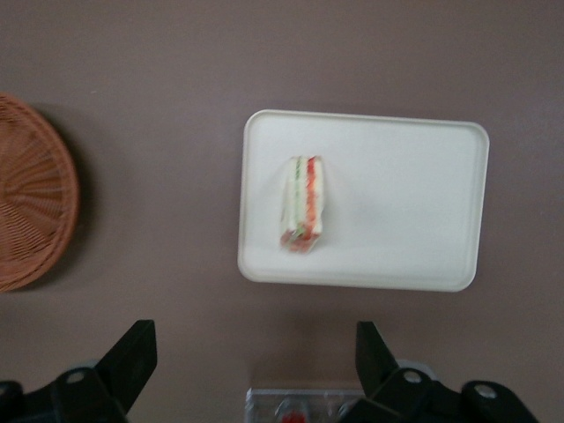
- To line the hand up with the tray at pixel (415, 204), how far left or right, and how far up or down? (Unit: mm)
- 221 mm to the right and 9 mm up
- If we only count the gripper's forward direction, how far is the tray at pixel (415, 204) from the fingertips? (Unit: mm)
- 379 mm
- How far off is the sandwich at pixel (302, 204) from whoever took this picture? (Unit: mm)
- 460 mm
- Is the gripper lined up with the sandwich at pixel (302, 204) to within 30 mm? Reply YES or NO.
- NO
